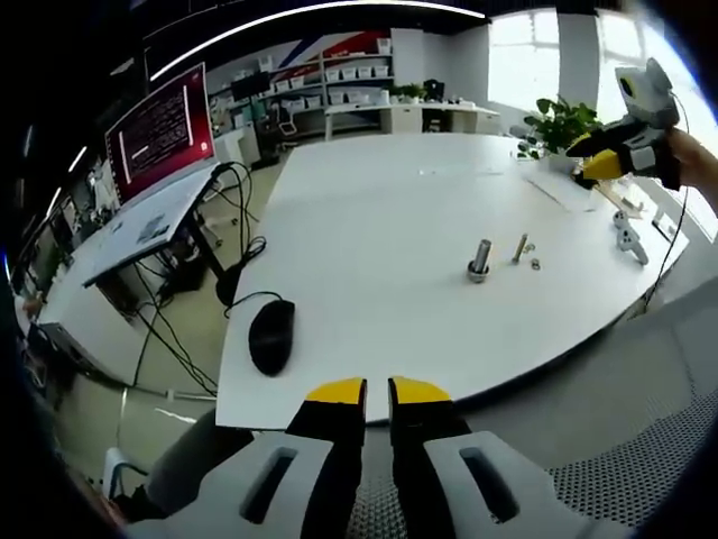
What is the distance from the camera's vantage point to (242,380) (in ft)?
0.850

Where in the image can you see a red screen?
(166, 116)

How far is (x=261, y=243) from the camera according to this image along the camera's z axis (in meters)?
0.459

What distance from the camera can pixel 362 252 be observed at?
0.418 metres

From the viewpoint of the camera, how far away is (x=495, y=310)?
1.006 feet

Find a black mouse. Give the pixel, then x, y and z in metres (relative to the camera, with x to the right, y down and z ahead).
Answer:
(274,336), at (-0.121, 0.079, 0.272)

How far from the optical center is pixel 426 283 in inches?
13.98

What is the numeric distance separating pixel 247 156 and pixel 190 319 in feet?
9.835

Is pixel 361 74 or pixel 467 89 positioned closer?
pixel 467 89

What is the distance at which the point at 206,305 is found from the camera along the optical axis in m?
1.418

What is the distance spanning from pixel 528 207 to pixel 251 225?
2194 millimetres

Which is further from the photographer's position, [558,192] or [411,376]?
[558,192]

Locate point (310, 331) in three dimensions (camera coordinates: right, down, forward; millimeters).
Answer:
(-83, 81, 311)

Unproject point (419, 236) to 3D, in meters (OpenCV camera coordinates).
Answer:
(0.090, -0.068, 0.438)

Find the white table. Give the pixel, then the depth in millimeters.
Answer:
(369, 225), 476 millimeters

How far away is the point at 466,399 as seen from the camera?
0.748 feet

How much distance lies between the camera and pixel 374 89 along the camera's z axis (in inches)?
147.77

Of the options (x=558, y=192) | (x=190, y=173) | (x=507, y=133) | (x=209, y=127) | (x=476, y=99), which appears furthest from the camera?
(x=476, y=99)

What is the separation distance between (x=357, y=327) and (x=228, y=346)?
0.650ft

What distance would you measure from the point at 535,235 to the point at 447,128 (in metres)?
3.806
